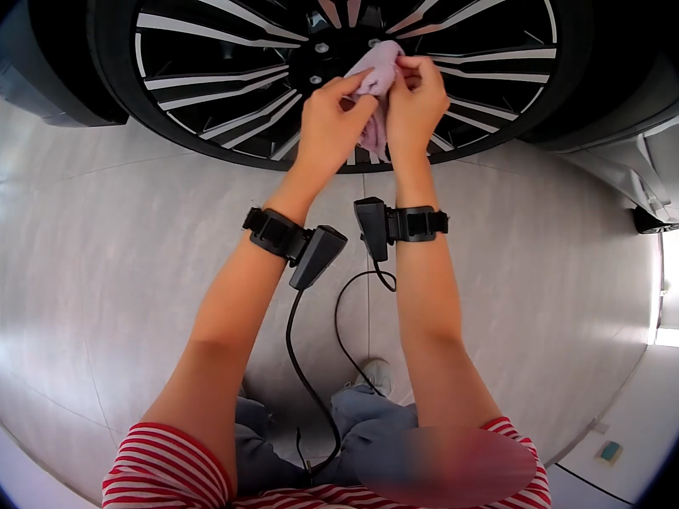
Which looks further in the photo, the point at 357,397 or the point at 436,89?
the point at 357,397

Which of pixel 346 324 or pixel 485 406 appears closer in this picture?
pixel 485 406

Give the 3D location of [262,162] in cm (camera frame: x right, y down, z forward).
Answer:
(-14.4, -17.5, 45.9)

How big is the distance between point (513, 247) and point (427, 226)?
2.102ft

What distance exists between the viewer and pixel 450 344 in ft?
0.797

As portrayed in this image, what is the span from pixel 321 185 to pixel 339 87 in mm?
102

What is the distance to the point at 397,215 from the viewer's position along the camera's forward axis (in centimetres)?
27.7

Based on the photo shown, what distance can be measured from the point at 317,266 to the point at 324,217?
347 mm

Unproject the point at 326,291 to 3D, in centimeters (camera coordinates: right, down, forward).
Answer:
(-2.8, 8.2, 57.6)

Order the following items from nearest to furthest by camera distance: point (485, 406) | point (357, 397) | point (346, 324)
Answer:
point (485, 406)
point (357, 397)
point (346, 324)

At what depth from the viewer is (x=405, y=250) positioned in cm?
29.0

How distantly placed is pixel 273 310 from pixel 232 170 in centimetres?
33.6

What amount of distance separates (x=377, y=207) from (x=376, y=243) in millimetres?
42

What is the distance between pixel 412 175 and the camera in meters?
0.251

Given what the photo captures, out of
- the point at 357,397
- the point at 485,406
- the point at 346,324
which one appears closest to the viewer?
the point at 485,406

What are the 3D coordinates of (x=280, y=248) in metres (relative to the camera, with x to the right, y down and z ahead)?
(-0.056, -0.006, 0.241)

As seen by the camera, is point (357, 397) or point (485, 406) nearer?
point (485, 406)

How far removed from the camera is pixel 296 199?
0.233 m

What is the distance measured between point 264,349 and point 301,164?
447 mm

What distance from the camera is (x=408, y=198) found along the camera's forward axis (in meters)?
0.260

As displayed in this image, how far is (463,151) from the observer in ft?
1.435

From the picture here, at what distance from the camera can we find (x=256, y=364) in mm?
535

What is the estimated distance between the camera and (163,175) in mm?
519
